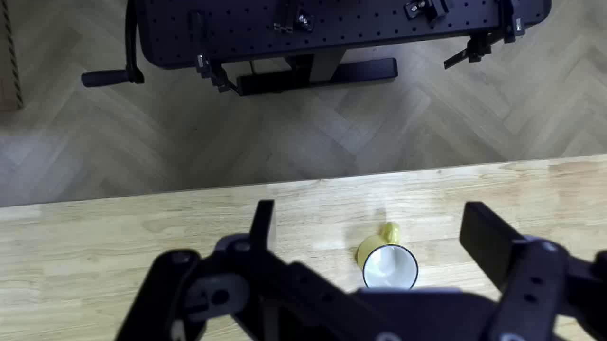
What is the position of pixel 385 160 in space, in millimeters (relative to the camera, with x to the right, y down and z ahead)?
(338, -50, 1463)

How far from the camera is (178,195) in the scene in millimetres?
659

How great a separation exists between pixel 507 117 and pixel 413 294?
5.393ft

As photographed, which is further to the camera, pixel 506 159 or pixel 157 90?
pixel 506 159

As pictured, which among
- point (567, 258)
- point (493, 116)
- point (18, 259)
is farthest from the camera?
point (493, 116)

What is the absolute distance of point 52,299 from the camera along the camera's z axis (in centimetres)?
66.5

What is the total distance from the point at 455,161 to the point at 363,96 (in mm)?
478

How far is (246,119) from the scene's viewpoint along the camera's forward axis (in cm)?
140.9

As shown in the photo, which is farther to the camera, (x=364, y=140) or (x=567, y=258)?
(x=364, y=140)

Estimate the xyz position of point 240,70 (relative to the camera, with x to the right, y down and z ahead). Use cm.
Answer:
(-25.6, -40.6, 137.8)

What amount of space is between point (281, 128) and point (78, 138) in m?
0.793

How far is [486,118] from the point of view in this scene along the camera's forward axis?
148.2 centimetres

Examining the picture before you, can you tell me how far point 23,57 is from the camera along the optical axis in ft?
4.364

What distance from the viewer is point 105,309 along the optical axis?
670mm

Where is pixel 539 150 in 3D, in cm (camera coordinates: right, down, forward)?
(101.2, -9.4, 150.2)

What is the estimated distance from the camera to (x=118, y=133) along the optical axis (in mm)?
1373

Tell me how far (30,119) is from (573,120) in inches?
87.61

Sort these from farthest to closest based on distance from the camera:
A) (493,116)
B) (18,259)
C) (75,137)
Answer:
(493,116) > (75,137) > (18,259)

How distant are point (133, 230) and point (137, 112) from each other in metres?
0.862

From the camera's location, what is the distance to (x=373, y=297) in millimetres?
96

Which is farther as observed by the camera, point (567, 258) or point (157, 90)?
point (157, 90)

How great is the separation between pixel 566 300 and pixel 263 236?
0.103 metres

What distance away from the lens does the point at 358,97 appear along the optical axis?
1.440 meters
